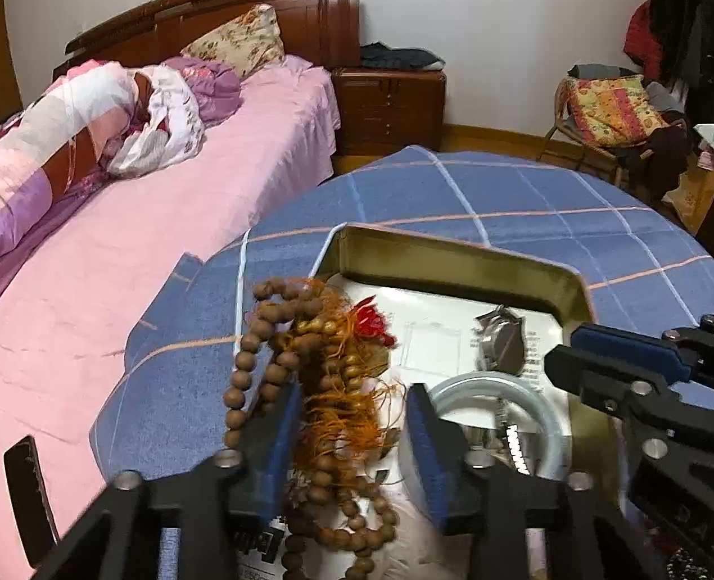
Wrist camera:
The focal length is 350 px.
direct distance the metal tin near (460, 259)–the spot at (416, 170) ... 16 cm.
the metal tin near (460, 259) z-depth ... 19 cm.
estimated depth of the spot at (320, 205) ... 28 cm.
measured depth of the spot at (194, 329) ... 19 cm.
